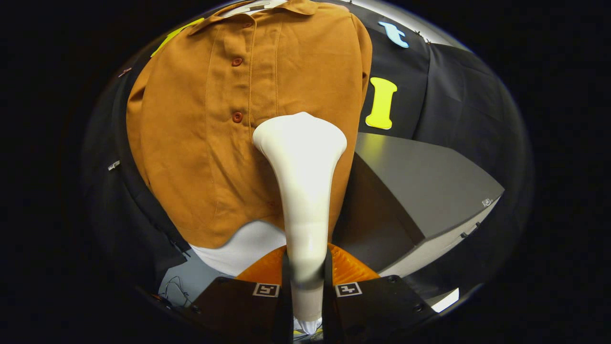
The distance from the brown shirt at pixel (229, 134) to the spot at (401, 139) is 15.3 inches.
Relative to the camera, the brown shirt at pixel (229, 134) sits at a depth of 7.3 inches.
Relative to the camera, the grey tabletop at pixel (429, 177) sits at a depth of 6.9 inches.
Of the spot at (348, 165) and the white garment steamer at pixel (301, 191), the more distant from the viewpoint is the spot at (348, 165).
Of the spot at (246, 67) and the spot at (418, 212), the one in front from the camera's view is the spot at (418, 212).
